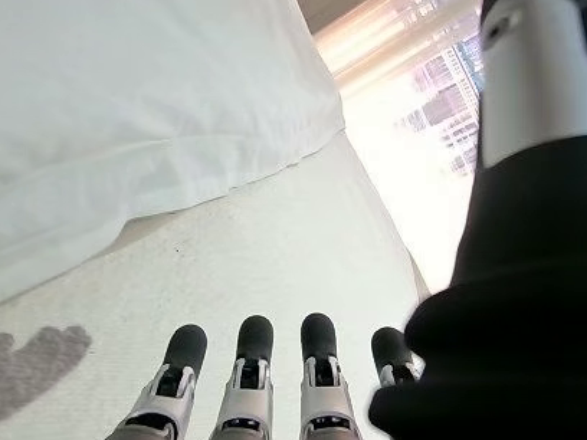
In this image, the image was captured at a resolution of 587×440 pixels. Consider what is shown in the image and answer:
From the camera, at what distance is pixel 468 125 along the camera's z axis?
233.7 centimetres

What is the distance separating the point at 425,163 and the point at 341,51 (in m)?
0.745

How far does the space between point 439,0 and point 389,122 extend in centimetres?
60.4

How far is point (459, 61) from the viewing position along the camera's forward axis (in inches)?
87.72

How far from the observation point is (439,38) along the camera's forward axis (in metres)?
2.195

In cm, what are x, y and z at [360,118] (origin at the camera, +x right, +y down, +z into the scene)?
(36.0, -55.1, 240.8)

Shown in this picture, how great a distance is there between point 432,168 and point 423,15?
0.770m

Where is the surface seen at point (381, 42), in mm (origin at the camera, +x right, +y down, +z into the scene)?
(439, -889, 2232)

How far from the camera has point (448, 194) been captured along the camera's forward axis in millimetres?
2464

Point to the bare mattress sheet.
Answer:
(261, 248)

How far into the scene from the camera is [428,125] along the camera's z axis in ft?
7.766

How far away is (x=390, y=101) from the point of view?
234.8cm

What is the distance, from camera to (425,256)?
257.1 cm

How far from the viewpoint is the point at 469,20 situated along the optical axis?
2.149m
